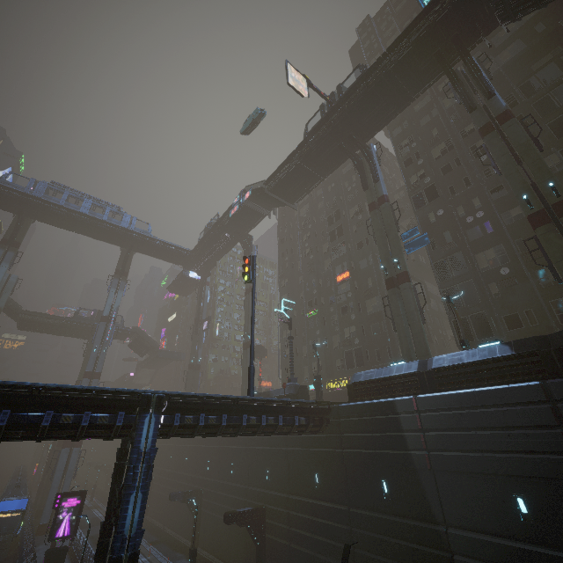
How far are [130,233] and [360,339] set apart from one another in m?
42.2

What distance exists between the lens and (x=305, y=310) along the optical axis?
136ft

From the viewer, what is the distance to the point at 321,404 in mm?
21844

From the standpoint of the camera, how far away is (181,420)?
571 inches

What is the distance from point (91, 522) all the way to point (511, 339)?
2199 inches

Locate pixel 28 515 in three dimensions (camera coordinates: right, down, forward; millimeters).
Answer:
(-36752, 33939, 40906)

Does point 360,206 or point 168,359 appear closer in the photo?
point 360,206

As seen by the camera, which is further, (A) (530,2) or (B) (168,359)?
(B) (168,359)

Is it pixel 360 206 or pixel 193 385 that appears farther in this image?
pixel 193 385

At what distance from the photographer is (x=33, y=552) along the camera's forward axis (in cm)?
2630

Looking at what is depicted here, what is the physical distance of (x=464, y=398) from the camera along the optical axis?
1445cm

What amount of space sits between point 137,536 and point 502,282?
29487 millimetres

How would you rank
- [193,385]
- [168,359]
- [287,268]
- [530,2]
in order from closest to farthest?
[530,2]
[287,268]
[193,385]
[168,359]

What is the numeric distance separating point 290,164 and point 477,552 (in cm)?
3440

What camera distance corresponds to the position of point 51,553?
22688 millimetres

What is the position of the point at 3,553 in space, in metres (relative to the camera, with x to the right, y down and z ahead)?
(-27.79, 27.17, 28.09)

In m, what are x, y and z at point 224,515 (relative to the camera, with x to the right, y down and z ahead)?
(-4.33, 17.88, 21.47)

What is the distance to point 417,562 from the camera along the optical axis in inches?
555

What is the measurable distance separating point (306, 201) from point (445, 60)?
27927 mm

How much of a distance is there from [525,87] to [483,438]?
108 ft

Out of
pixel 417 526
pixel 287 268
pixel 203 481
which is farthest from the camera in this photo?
pixel 287 268

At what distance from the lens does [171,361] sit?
2667 inches

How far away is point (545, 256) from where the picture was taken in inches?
675
